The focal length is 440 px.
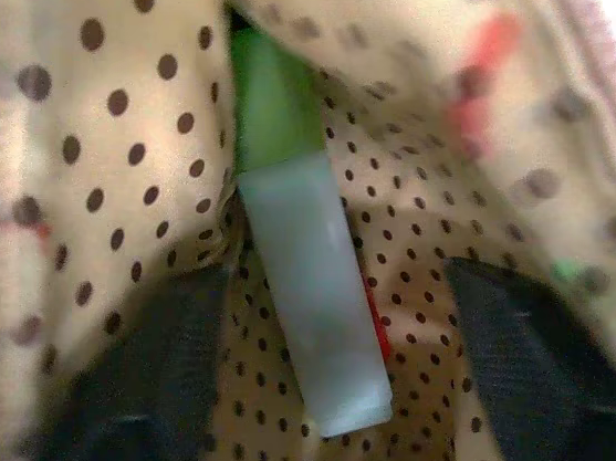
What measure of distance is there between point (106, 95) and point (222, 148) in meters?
0.032

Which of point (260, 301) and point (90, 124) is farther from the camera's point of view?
point (260, 301)

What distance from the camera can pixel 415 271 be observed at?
137 mm

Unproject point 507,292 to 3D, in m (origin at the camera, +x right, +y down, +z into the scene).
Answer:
(0.035, 0.011, 0.076)

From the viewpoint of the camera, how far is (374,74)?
7.0 cm

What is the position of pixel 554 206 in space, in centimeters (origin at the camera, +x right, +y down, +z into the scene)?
(3.5, -0.3, 6.1)

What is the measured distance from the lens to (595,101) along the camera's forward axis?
0.053m

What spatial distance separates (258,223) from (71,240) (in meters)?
0.054

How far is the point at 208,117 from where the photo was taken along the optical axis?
86 mm

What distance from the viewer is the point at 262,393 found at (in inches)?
4.85

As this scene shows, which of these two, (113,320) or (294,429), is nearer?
(113,320)

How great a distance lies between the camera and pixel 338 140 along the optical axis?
0.416ft

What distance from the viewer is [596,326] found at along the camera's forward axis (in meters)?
0.062

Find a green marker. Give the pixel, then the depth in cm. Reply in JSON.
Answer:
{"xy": [281, 138], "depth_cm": 10.8}

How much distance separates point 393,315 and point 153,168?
0.095 meters

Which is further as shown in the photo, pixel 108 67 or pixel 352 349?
pixel 352 349

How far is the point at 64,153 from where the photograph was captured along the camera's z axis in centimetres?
6.1

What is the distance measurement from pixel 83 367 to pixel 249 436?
0.062 meters
